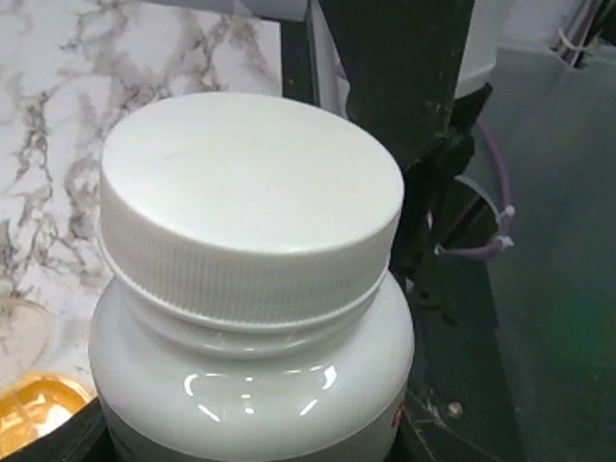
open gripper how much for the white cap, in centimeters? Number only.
3.4
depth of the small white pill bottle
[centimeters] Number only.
7.8
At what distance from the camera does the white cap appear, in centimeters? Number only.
7.6
